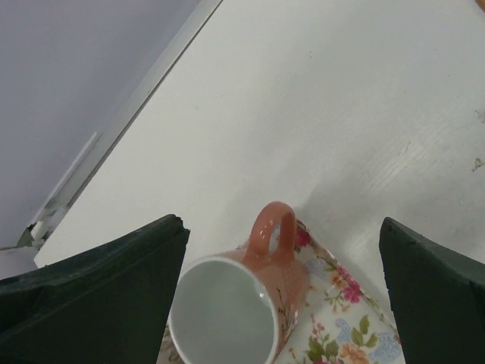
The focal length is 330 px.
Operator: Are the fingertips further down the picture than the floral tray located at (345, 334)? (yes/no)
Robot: No.
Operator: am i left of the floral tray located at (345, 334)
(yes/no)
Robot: Yes.
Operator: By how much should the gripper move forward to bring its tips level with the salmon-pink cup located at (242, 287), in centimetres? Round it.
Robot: 2 centimetres.
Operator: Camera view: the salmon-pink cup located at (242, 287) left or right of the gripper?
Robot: Left.
